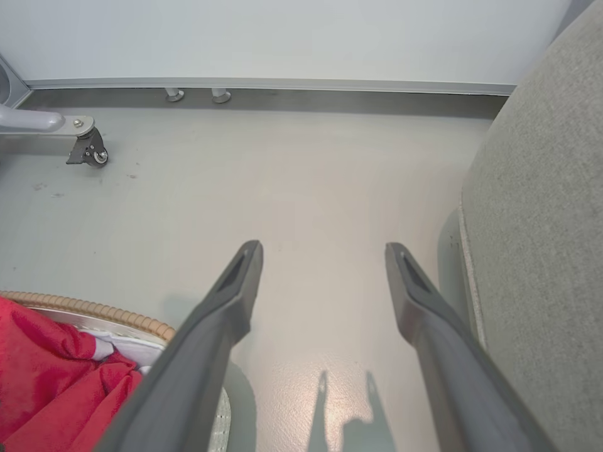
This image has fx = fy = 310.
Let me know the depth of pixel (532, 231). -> 180 mm
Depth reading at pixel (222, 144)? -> 562 mm
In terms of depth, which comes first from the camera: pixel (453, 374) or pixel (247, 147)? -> Pixel (453, 374)
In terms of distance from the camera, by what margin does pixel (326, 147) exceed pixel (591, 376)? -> 405 mm
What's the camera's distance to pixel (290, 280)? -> 407 mm
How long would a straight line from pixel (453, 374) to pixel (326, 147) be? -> 498 mm
